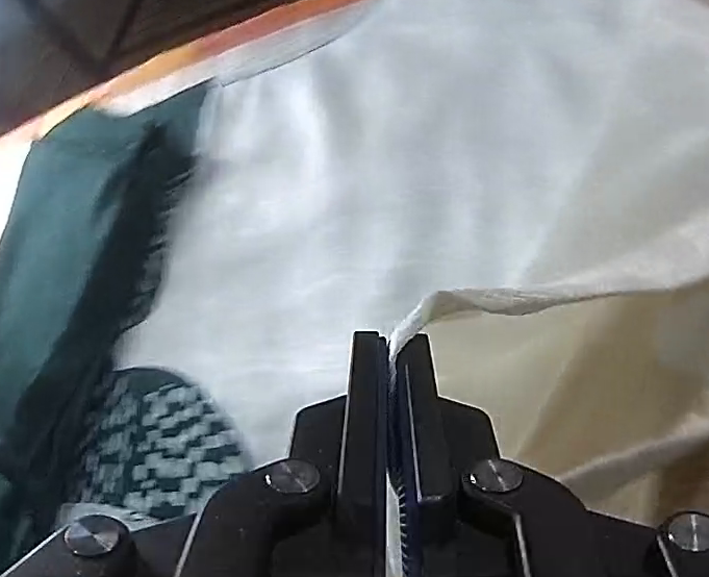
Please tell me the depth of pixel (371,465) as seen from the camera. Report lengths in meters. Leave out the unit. 0.086
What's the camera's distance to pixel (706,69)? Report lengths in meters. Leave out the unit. 0.187
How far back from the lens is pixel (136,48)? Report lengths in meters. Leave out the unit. 1.035
